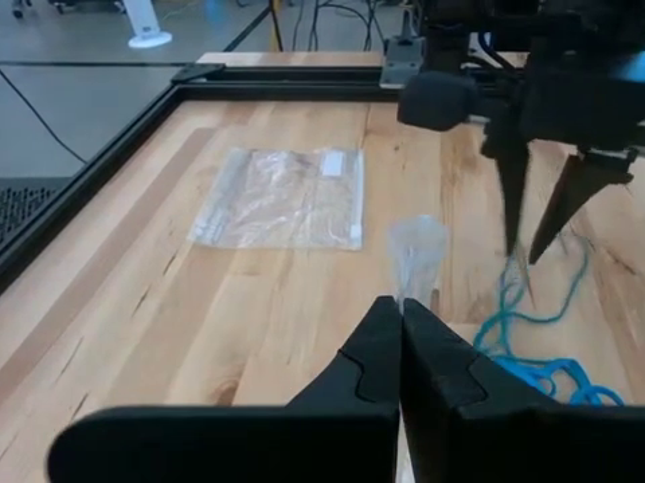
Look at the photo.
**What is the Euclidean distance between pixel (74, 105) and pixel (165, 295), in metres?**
About 2.547 m, straight-line.

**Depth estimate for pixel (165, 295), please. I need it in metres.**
That's 0.361 m.

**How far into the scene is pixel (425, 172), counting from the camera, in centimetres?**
Close to 45.0 cm.

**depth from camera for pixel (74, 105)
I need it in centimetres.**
246.1 cm.

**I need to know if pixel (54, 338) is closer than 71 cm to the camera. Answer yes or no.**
yes

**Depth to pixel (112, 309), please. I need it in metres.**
About 0.356 m from the camera.

